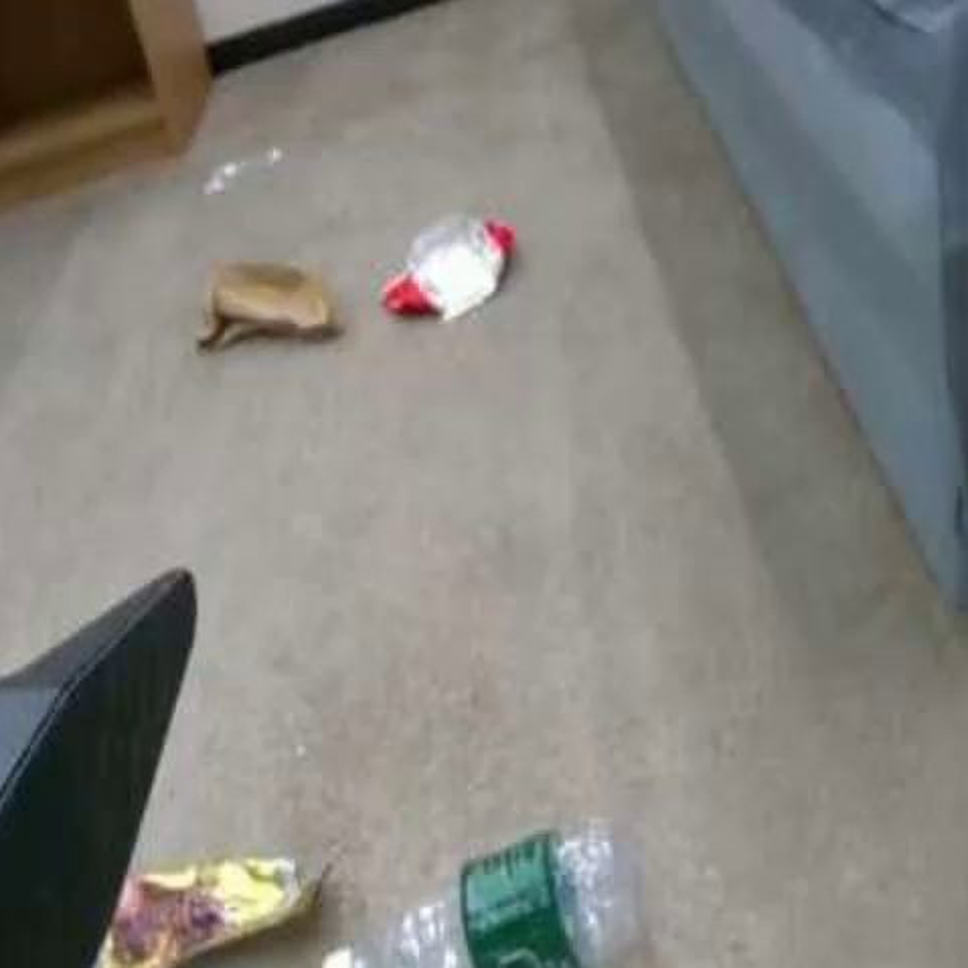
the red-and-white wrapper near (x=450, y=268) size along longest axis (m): 0.12
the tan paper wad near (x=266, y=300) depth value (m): 1.13
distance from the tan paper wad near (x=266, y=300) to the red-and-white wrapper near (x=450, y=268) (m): 0.21
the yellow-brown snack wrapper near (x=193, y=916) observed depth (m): 0.63
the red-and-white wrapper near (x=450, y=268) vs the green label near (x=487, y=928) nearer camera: green label
